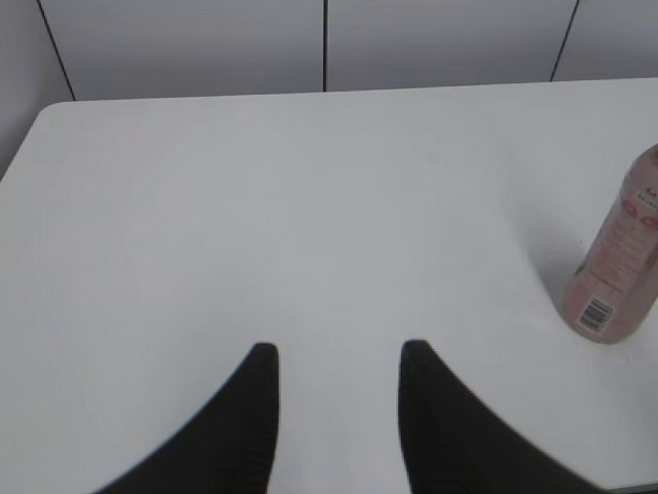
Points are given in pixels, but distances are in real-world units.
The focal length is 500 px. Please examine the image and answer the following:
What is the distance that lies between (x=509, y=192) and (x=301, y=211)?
198 mm

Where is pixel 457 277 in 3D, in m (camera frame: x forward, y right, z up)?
(0.402, 0.099, -0.035)

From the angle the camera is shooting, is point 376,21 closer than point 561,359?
No

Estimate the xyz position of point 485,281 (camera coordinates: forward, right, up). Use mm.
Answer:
(400, 122, -38)

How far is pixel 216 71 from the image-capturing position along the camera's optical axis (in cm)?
63.9

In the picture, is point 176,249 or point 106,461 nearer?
point 106,461

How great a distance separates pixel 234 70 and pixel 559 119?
0.393 meters

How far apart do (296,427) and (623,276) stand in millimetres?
226

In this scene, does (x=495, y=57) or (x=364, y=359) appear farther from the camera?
(x=495, y=57)

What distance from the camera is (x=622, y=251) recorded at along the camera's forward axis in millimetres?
316

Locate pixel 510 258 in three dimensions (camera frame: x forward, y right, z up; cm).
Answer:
(41.8, 14.7, -2.1)

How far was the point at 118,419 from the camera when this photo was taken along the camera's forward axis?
0.313 meters

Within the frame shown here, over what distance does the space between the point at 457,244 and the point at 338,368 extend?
0.157 meters

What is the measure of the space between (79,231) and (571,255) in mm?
412

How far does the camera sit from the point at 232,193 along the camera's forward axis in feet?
1.538

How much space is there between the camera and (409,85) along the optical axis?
0.674m

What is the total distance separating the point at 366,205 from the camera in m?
0.461

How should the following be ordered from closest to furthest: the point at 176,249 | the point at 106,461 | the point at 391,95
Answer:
the point at 106,461
the point at 176,249
the point at 391,95

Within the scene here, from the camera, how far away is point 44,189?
1.526ft

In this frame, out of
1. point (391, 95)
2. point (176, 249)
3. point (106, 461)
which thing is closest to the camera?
point (106, 461)

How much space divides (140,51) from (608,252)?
550mm

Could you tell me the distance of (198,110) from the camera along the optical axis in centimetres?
57.2

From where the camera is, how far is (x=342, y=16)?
60.6cm
